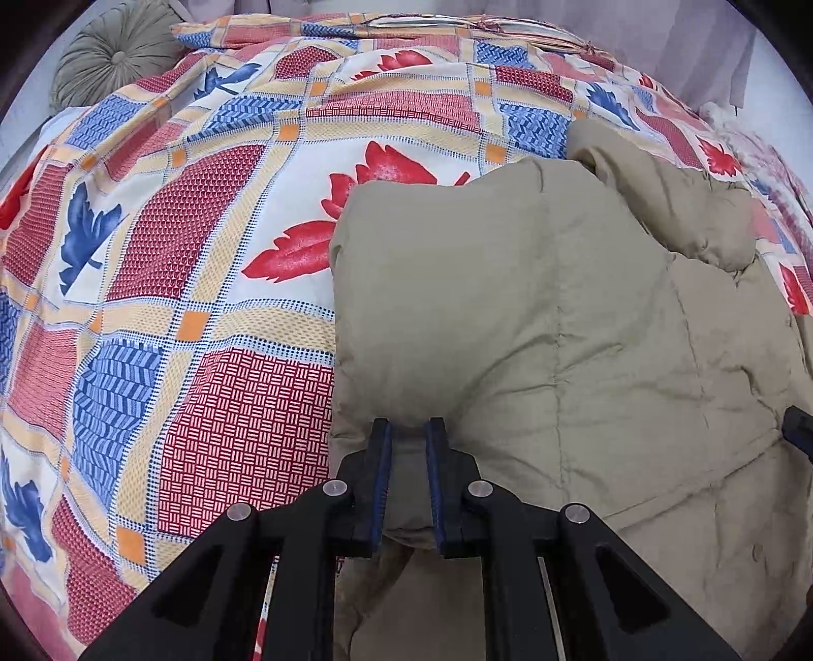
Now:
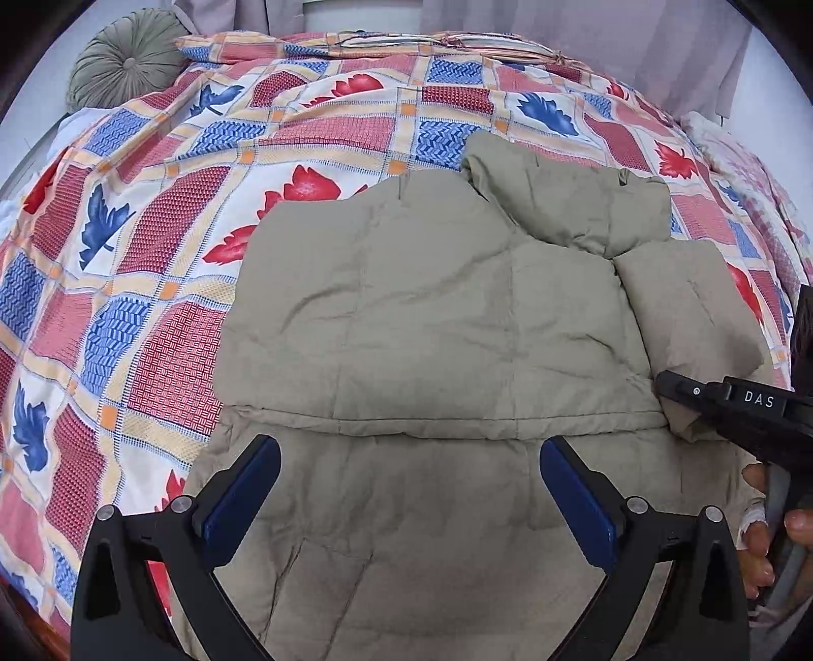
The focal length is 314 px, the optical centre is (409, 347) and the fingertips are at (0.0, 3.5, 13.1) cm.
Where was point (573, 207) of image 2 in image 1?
[696, 216]
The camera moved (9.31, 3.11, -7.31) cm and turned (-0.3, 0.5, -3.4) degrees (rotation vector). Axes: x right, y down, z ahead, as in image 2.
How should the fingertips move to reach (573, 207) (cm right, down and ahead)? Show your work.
Match in image 1: (696, 216)
Lens distortion: too large to triangulate
Depth by eye: about 23.2 cm
Right of the camera: about 14.6 cm
Down from the camera: about -12.5 cm
From the fingertips = (right, down, depth) - fingertips = (14.6, -12.5, 23.2) - (0.0, 3.5, 13.1) = (14.6, -16.0, 10.1) cm
Would closing now pinch that exact spot? no
